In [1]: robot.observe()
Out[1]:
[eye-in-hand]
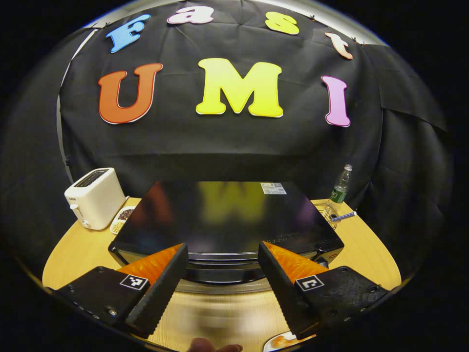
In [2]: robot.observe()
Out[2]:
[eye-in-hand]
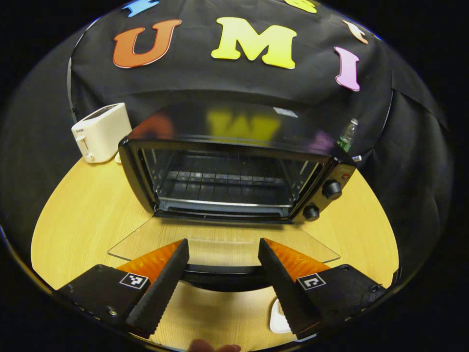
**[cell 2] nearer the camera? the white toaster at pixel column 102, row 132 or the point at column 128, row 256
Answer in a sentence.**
The point at column 128, row 256 is nearer.

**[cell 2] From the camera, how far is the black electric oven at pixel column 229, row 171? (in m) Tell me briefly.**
Around 0.320 m.

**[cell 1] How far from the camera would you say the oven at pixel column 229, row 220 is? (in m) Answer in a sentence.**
I'd say 0.207 m.

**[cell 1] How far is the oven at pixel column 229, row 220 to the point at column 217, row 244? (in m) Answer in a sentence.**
It comes to 0.049 m.

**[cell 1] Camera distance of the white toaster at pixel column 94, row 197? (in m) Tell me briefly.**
Roughly 0.293 m from the viewpoint.

